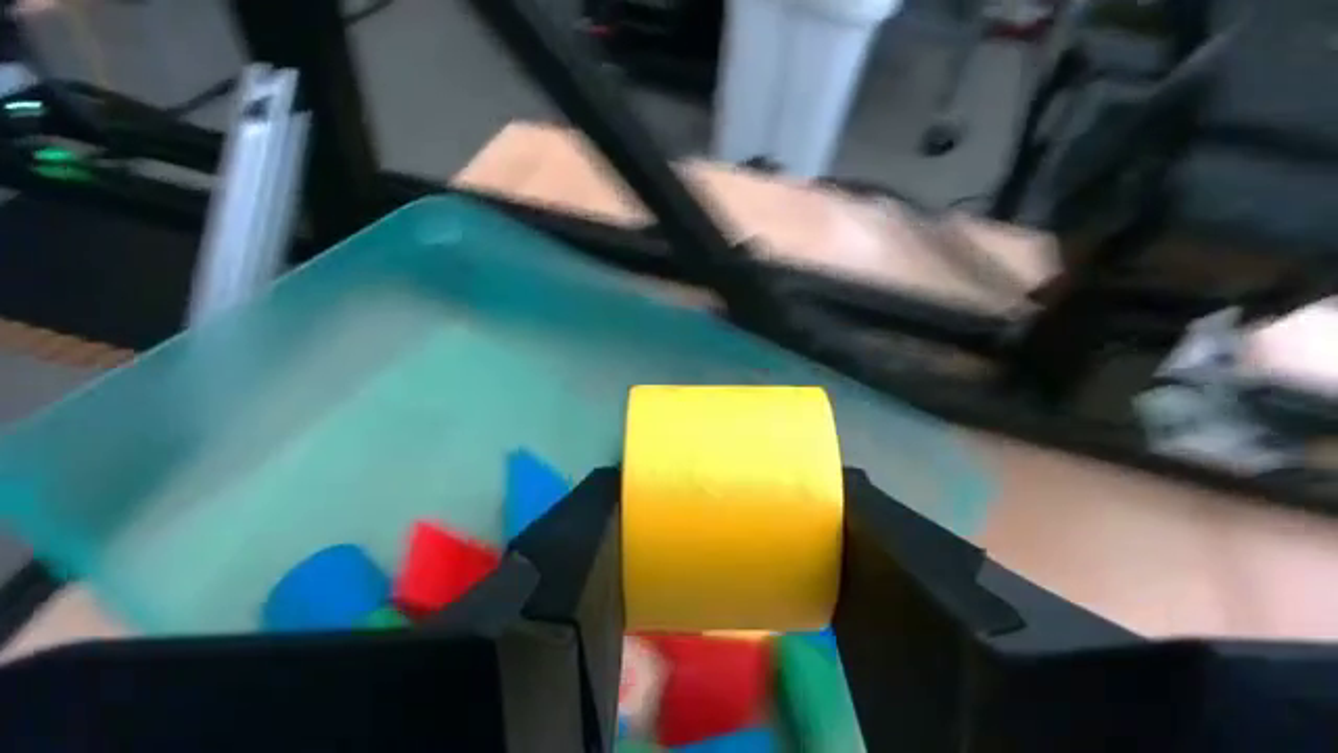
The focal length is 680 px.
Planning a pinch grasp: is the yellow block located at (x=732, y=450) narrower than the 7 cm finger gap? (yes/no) Yes
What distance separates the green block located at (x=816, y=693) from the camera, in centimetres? 19 cm
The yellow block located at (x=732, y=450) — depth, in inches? 4 in
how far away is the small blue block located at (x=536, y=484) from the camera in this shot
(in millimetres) 242 mm
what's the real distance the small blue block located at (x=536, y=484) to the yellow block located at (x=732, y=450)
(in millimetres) 163 mm
